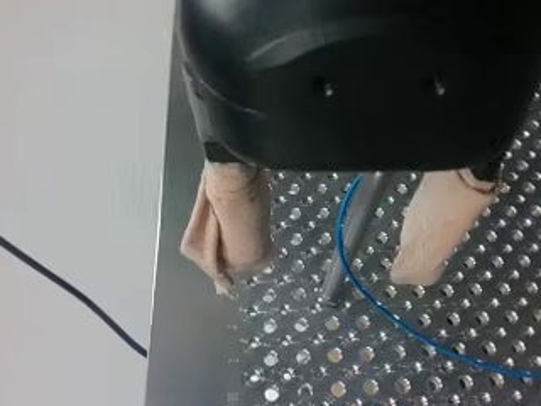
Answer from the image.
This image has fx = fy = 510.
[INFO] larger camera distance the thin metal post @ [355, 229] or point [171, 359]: point [171, 359]
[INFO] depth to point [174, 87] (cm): 41.2
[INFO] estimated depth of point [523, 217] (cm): 36.8
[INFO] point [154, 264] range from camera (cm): 34.3
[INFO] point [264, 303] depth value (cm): 33.0
